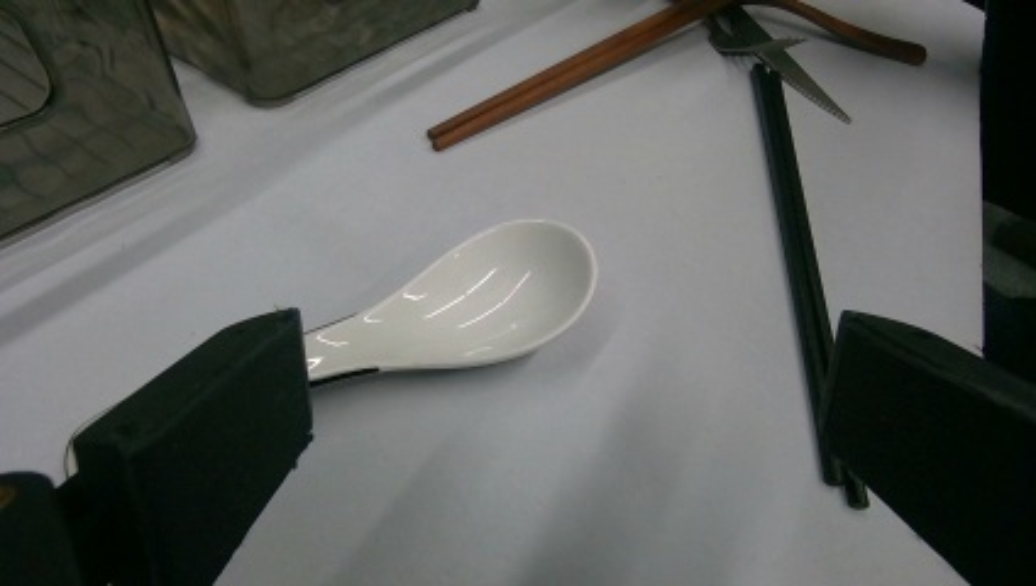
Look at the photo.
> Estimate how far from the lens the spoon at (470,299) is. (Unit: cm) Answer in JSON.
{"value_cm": 15.2}
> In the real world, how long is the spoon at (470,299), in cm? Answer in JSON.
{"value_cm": 6.9}
